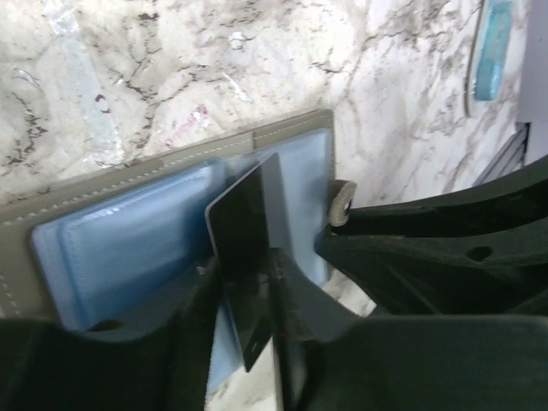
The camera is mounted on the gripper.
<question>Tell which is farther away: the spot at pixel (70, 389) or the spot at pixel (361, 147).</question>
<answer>the spot at pixel (361, 147)</answer>
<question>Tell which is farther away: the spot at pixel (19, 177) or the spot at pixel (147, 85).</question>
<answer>the spot at pixel (147, 85)</answer>
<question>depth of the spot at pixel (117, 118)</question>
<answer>around 0.116 m</answer>
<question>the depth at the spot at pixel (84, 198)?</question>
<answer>around 0.113 m</answer>
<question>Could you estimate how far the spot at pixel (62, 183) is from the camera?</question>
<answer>around 0.107 m</answer>
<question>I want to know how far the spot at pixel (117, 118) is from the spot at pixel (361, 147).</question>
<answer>around 0.158 m</answer>
